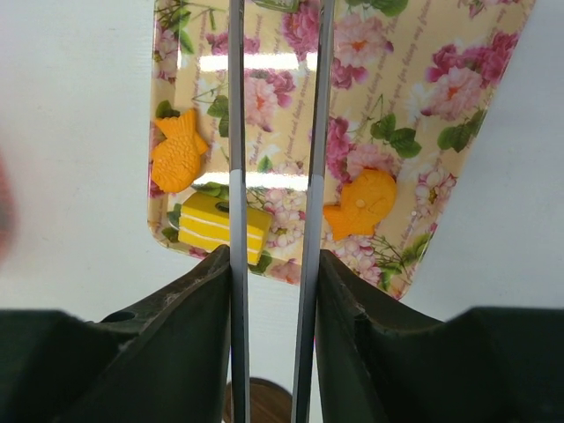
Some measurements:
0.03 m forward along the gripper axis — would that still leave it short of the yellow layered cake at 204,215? Yes.
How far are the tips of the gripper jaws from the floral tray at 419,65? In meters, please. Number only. 0.153
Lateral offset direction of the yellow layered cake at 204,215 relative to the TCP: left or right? left
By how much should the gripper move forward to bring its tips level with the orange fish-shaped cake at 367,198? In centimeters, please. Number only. 7.3
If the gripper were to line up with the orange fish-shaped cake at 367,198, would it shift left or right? right
